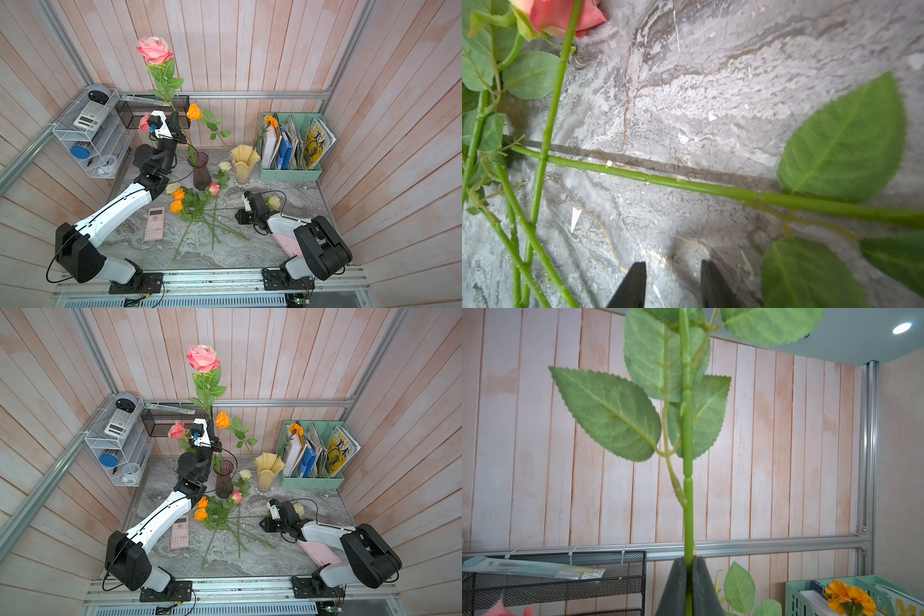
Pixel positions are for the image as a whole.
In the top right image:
From the wrist cam's point of view, where is the loose stem located at <679, 183> relative to the gripper's aim, horizontally and vertically? 0.1 centimeters to the right, 3.5 centimeters up.
Depth of the loose stem located at <679, 183> from the viewer? ~10.1 centimeters.
